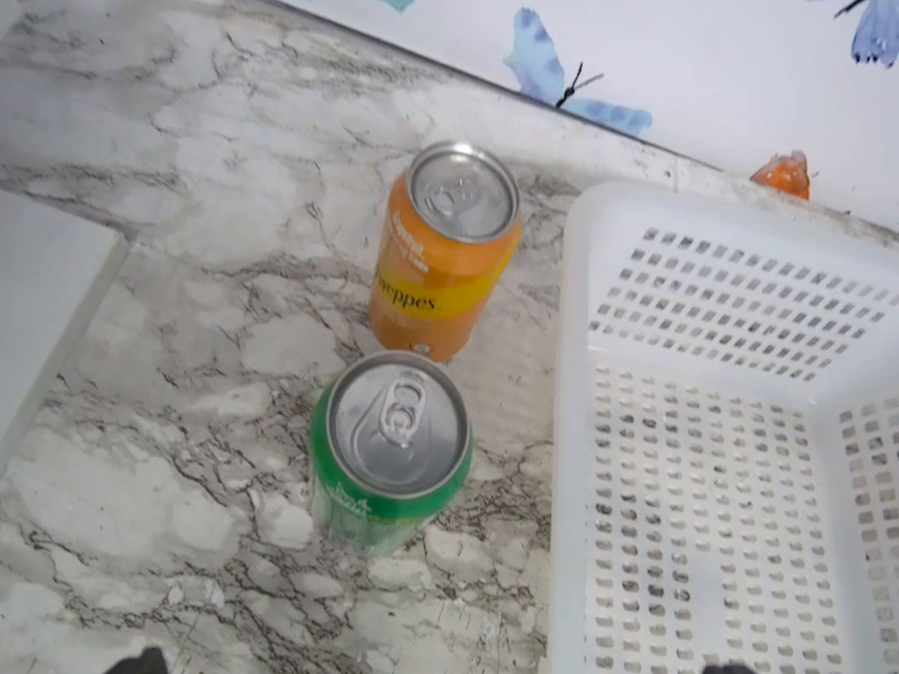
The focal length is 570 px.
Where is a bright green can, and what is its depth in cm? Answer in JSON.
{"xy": [390, 435], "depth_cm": 21.1}
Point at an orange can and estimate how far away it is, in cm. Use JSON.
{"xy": [452, 226], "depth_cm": 25.2}
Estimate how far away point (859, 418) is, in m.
0.366
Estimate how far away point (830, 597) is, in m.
0.343
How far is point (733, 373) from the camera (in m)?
0.381
